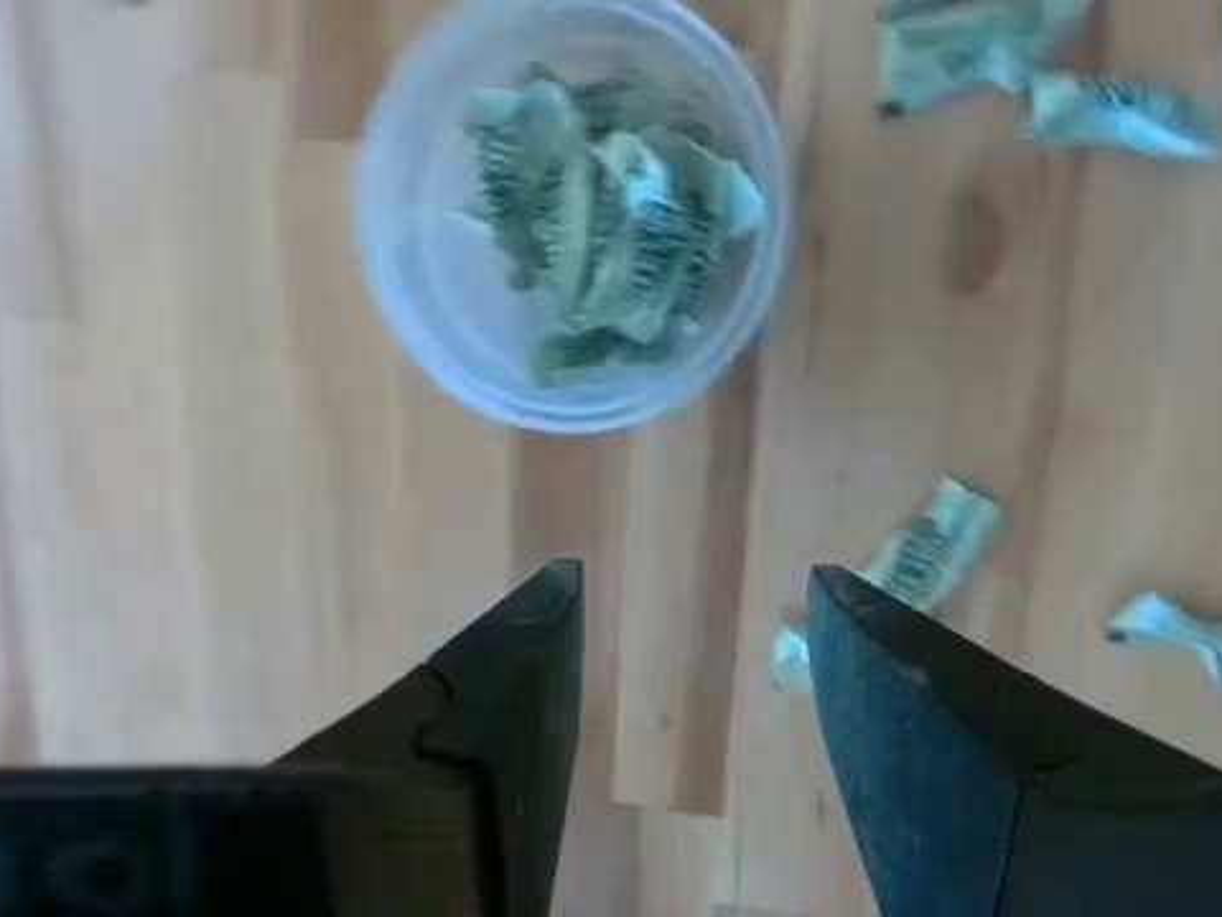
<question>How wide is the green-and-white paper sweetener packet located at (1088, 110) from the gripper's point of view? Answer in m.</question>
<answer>It measures about 0.019 m.</answer>
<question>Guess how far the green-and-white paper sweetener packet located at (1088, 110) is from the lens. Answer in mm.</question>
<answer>About 246 mm.</answer>
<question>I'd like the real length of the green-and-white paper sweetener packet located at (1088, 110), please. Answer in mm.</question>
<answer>Around 54 mm, longest side.</answer>
